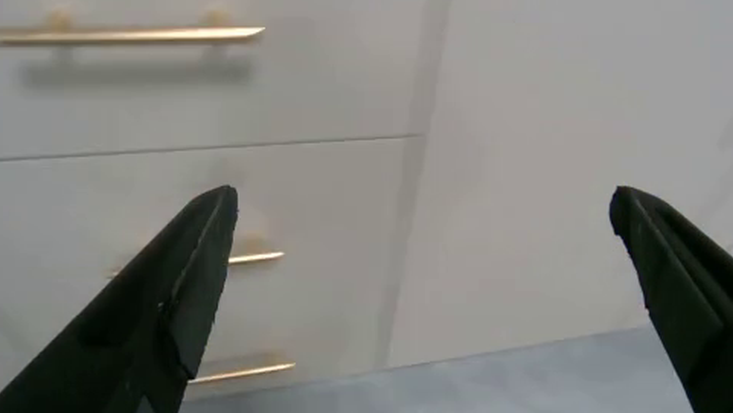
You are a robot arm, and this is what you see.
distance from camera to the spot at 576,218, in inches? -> about 20.9 inches
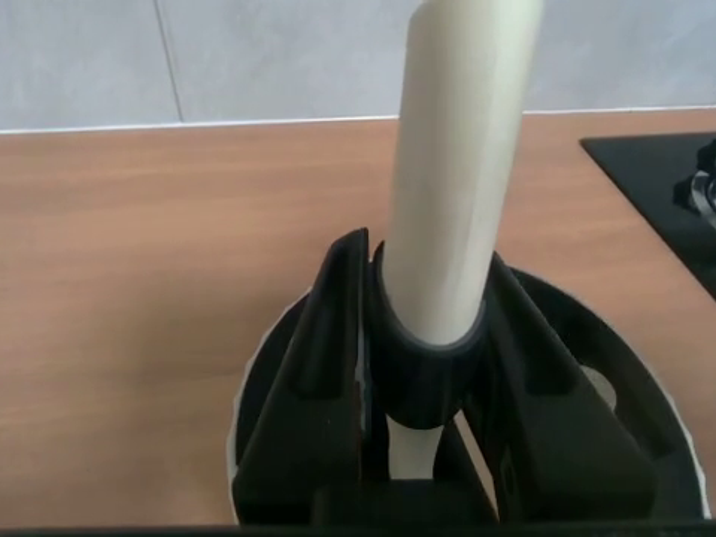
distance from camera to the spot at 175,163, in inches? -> about 17.9 inches
